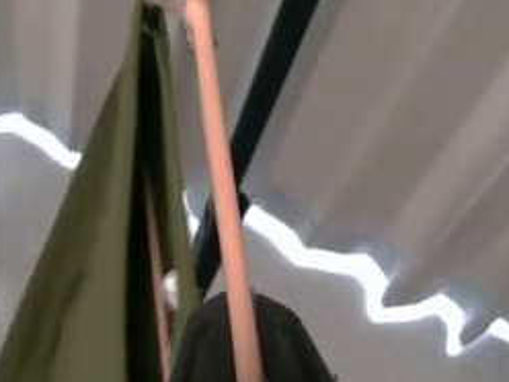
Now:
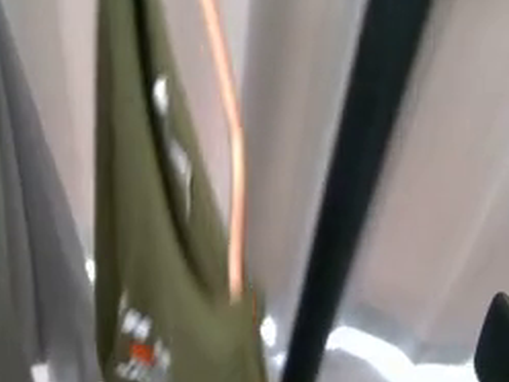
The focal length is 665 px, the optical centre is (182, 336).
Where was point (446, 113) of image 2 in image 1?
[372, 4]
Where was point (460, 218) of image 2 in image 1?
[368, 109]
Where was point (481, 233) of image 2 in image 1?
[383, 125]
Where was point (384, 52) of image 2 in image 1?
out of view
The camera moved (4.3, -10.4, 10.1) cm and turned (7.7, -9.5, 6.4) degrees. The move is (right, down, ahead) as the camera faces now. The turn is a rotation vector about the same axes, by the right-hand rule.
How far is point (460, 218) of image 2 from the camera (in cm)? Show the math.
Same point in image 1: (368, 109)
Lens distortion: small
Without the rotation = (368, 109) rotated by (-7.7, 9.5, -6.4) degrees = (461, 169)
Shift in y = 169 − 218 = -49 px
Pixels from centre = 169 − 336 = -167 px
Depth = (focal length × move down − pixels from centre × move ahead) ÷ shift = (665 × (-10.4) − (-167) × 10.1) ÷ (-49) = (-6916 − (-1686.7)) ÷ (-49) = -5229.3 ÷ (-49) = 106.7 cm
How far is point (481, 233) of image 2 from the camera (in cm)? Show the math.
Same point in image 1: (383, 125)
Lens distortion: small
Without the rotation = (383, 125) rotated by (-7.7, 9.5, -6.4) degrees = (480, 182)
Shift in y = 182 − 233 = -51 px
Pixels from centre = 182 − 336 = -154 px
Depth = (focal length × move down − pixels from centre × move ahead) ÷ shift = (665 × (-10.4) − (-154) × 10.1) ÷ (-51) = (-6916 − (-1555.4)) ÷ (-51) = -5360.6 ÷ (-51) = 105.1 cm
